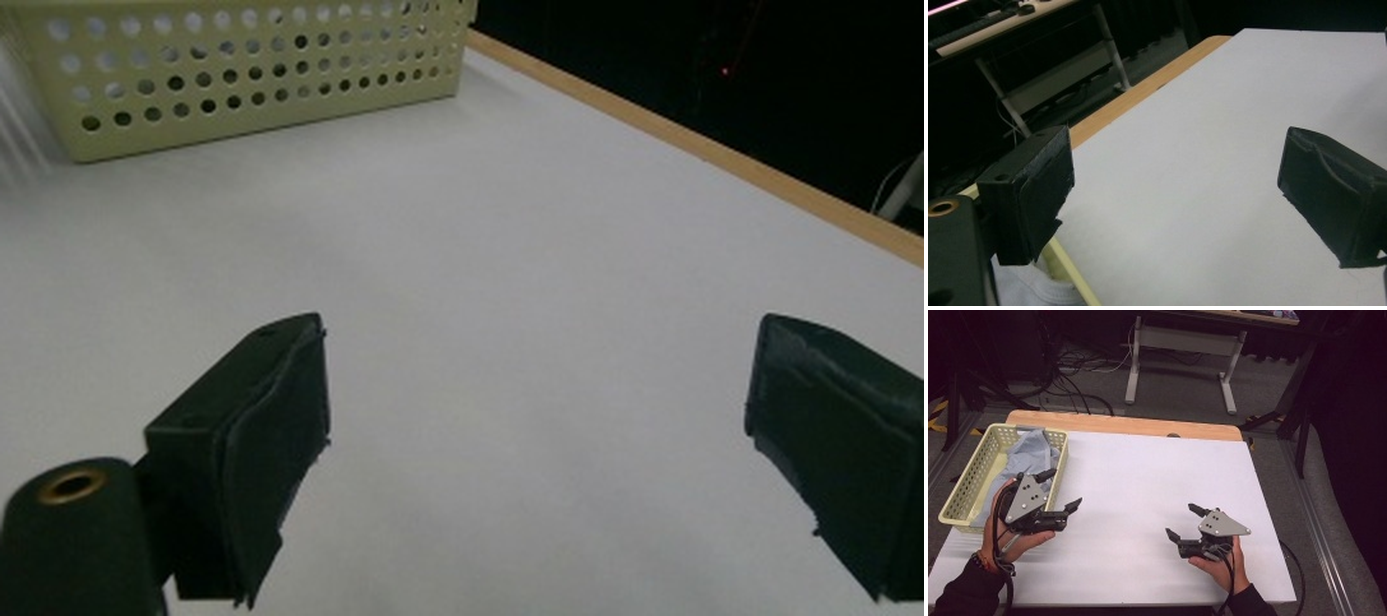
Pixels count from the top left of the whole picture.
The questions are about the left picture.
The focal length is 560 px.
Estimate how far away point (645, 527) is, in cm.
18.7
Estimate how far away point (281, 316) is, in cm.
23.5
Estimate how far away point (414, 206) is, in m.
0.31
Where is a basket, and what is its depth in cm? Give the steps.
Location: (242, 73)
Opposite edges: (29, 82), (458, 82)
Apparent span = 458 − 29 = 429 px
Physical span ≈ 26.7 cm
Depth = focal length × physical span ÷ apparent span = 560 × 26.7 ÷ 429 = 34.9 cm
